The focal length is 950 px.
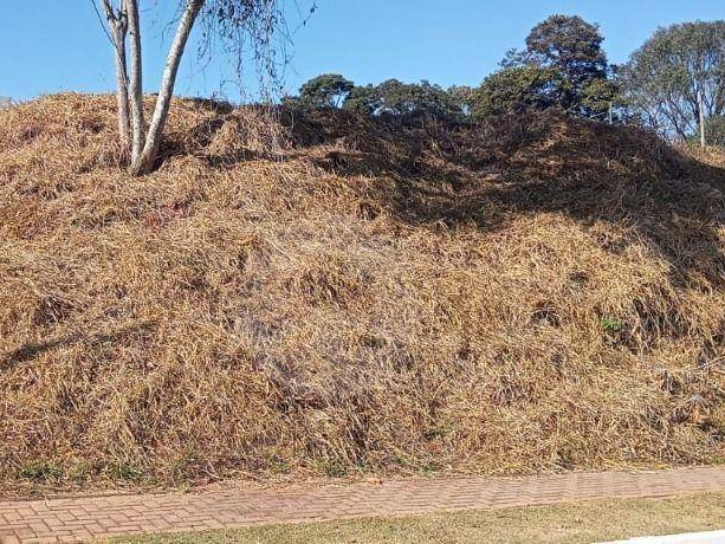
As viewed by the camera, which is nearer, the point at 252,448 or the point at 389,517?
the point at 389,517

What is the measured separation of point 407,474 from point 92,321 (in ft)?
11.1

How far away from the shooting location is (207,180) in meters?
12.2

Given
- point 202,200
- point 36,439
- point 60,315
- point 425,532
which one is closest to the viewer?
point 425,532

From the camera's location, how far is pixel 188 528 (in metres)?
5.84

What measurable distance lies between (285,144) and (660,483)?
24.5 ft

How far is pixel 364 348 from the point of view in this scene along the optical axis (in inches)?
378

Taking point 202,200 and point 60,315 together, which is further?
point 202,200

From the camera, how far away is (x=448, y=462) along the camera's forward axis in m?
8.39

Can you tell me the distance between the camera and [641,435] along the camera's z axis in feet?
30.8

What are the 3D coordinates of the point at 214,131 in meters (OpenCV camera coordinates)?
(-2.09, -1.98, 13.36)

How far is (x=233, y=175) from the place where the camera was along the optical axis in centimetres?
1248

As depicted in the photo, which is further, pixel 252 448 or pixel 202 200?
pixel 202 200

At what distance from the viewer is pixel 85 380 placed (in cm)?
817

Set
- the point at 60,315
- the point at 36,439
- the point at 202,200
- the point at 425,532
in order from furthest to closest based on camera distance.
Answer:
the point at 202,200, the point at 60,315, the point at 36,439, the point at 425,532

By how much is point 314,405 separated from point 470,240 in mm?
4482

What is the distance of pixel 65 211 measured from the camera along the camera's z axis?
11.1 metres

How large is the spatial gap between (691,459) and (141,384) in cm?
519

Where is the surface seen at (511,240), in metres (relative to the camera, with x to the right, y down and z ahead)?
(1.92, -0.41, 12.51)

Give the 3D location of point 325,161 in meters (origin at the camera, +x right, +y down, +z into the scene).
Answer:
(-0.52, -1.56, 13.44)

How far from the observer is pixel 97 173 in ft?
39.2

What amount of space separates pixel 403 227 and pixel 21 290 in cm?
507

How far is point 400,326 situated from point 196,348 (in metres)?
2.36
